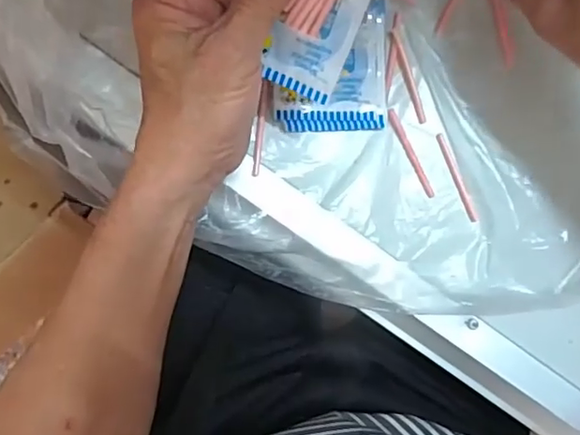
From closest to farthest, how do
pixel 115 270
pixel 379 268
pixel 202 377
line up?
1. pixel 115 270
2. pixel 379 268
3. pixel 202 377

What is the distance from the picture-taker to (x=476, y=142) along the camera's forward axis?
0.378 metres

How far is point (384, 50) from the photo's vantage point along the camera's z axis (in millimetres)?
373

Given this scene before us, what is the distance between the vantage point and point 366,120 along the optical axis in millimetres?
372

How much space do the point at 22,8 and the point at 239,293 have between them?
250 mm

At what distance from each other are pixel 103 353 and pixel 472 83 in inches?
11.23

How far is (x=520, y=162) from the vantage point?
1.271ft

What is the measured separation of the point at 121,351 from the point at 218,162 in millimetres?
113

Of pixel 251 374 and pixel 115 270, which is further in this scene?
pixel 251 374

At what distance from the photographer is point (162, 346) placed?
0.344 m

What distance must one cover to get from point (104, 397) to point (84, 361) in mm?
25

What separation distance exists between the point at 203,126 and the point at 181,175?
0.093ft

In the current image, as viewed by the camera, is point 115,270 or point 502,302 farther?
point 502,302

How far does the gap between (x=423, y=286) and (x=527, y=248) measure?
0.074 m

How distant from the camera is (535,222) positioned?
0.374m

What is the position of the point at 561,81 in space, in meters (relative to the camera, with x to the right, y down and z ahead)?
(0.182, -0.091, 0.379)

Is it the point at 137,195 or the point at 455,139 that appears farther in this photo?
the point at 455,139

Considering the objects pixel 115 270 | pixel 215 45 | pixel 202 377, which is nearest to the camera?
pixel 215 45

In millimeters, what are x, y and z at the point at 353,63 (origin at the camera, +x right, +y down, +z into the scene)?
(42, -100, 372)

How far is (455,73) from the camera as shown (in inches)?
15.03

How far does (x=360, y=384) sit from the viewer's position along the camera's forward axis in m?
0.435

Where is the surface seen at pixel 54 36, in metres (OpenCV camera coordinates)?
(-0.137, -0.106, 0.339)

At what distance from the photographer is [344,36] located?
295 millimetres
